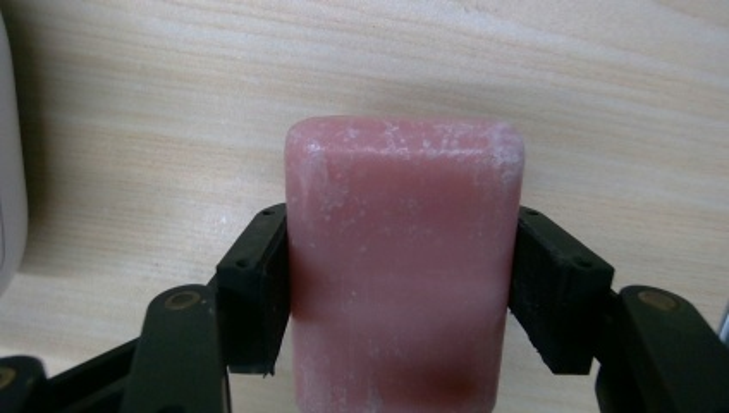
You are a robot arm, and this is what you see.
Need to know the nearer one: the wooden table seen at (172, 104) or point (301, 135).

point (301, 135)

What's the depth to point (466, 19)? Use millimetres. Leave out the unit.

112

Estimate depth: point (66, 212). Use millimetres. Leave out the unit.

137

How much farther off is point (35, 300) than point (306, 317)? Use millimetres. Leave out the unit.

68

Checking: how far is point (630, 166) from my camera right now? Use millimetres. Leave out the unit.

117

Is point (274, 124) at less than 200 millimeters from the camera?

Yes

